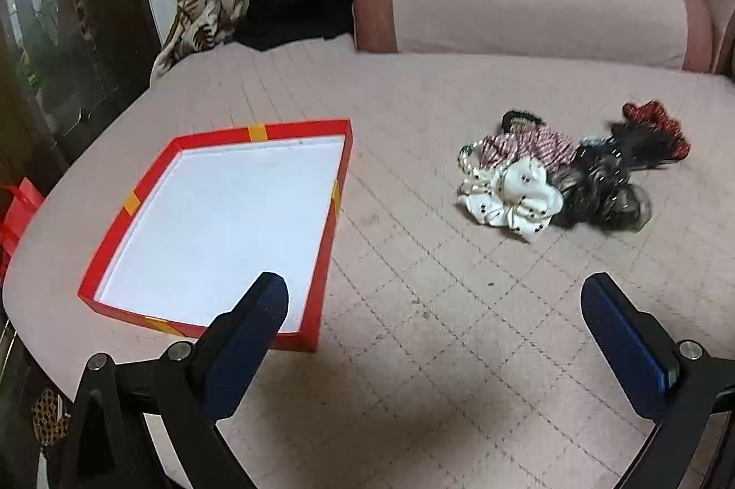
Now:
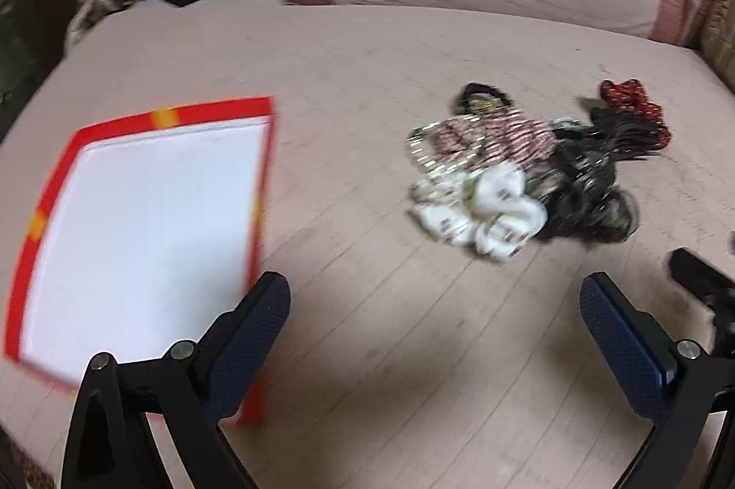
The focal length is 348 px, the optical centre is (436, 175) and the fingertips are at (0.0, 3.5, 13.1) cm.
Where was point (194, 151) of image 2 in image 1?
[280, 158]
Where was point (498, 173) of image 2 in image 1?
[522, 164]
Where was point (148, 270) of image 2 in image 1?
[235, 241]
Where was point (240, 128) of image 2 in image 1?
[322, 142]
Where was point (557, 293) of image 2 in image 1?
[575, 268]
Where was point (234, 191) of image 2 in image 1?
[315, 186]
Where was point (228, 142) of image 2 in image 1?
[311, 152]
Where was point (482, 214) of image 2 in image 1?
[511, 199]
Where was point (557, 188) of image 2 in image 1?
[575, 183]
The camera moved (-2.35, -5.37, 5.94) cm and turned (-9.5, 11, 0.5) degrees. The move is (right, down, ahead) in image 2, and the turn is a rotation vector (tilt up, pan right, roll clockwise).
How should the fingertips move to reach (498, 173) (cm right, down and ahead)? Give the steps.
In image 1: (522, 164)
Lens distortion: small
Corrected for the turn = (522, 164) rotated by (9.5, -11, -0.5) degrees = (454, 106)
Shift in y = 106 - 173 = -67 px
Pixels from centre = 106 - 175 = -69 px
Depth = (focal length * move down - pixels from centre * move ahead) / shift = (348 * (-5.37) - (-69) * 5.94) / (-67) = (-1868.76 - (-409.86)) / (-67) = -1458.9 / (-67) = 21.8 cm
Right of the camera = (x - centre x) * depth / focal length = (498 - 436) * 21.8 / 348 = 3.9 cm
Down from the camera = (y - centre y) * depth / focal length = (173 - 175) * 21.8 / 348 = -0.1 cm
From the fingertips = (right, down, depth) - fingertips = (3.9, -0.1, 21.8) - (0.0, 3.5, 13.1) = (3.9, -3.6, 8.7) cm
Would the fingertips close on that exact spot? no
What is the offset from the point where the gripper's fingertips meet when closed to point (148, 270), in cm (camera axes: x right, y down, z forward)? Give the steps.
In image 1: (235, 241)
Lens distortion: too large to triangulate
Depth: about 18.4 cm
Right of the camera: about -21.3 cm
Down from the camera: about 7.1 cm
From the fingertips = (right, down, depth) - fingertips = (-21.3, 7.1, 18.4) - (0.0, 3.5, 13.1) = (-21.3, 3.6, 5.3) cm
Would the fingertips close on that exact spot? no
